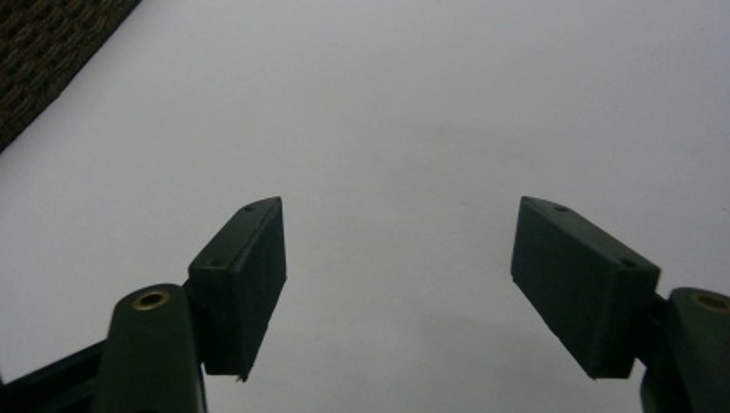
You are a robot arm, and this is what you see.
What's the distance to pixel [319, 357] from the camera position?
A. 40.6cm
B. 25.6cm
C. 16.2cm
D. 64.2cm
C.
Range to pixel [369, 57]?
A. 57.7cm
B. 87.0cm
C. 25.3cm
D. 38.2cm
C.
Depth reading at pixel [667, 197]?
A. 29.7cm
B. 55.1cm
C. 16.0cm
C.
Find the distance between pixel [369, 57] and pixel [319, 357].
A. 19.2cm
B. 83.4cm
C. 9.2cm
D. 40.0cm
A.
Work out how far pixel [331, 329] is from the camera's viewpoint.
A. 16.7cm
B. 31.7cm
A.
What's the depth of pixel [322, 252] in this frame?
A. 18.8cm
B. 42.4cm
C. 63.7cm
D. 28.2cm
A.
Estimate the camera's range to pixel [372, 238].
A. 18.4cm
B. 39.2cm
A.
